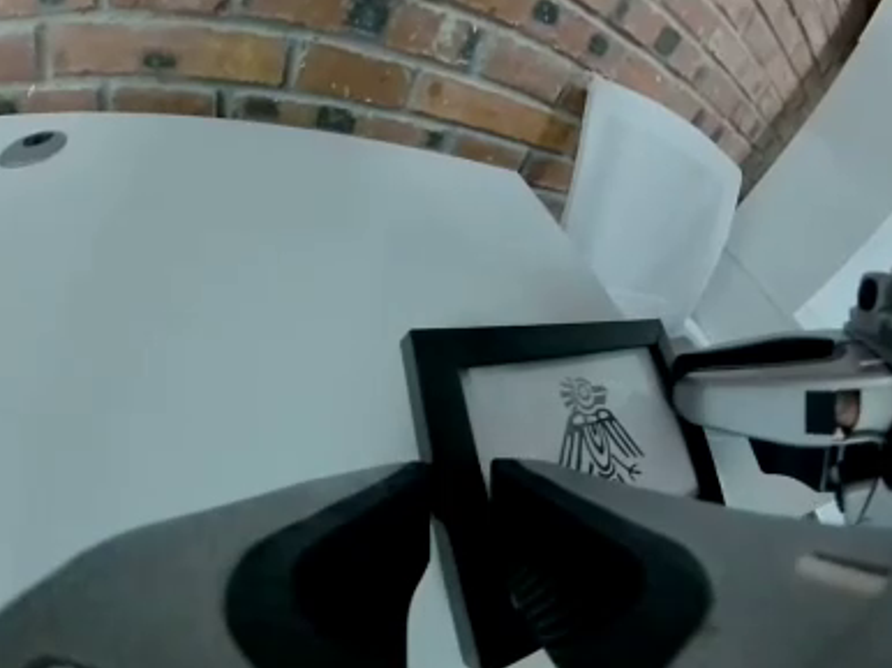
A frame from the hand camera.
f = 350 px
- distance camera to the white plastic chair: 48 cm
